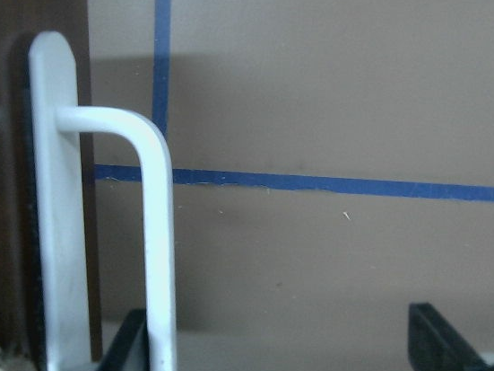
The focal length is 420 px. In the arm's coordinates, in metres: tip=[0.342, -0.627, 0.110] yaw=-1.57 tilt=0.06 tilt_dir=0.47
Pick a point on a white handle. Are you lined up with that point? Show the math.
White handle: pixel (60, 120)
Spot straight below the gripper: (273, 244)
Error right in the image ≈ -0.068 m
Error up in the image ≈ 0.074 m
Image right, in the arm's axes = (cos(yaw), sin(yaw)) = (cos(-1.57), sin(-1.57)) = (0.001, -1.000)
Image up, in the arm's axes = (-sin(yaw), cos(yaw)) = (1.000, 0.001)
Move = error right * image right + error up * image up = -0.068 * (0.001, -1.000) + 0.074 * (1.000, 0.001) = (0.074, 0.068) m
New position = tip + move = (0.342, -0.627) + (0.074, 0.068) = (0.416, -0.559) m
Distance to move = sqrt(0.074^2 + 0.068^2) = 0.100 m
Lined up (within 0.02 m)? 0.100 >= 0.02, so no
